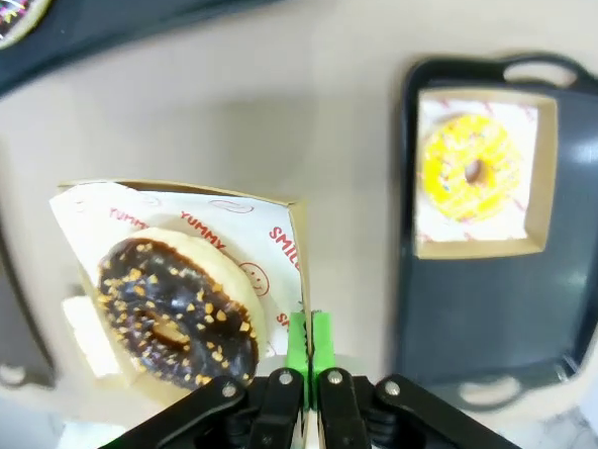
- Quick one: depth of the surface at x=287, y=47?
1. 56 cm
2. 112 cm
3. 28 cm
- 3
- what is distance of the yellow donut at x=472, y=167 to the camera
1. 13 cm
2. 27 cm
- 2
- What is the Euclidean distance between the surface at x=467, y=274 and the yellow donut at x=472, y=167?
1. 13 cm
2. 6 cm
- 1
- Which has more distance from the camera: the surface at x=491, y=64 or the chocolate donut at x=177, y=312?
1. the chocolate donut at x=177, y=312
2. the surface at x=491, y=64
- 2
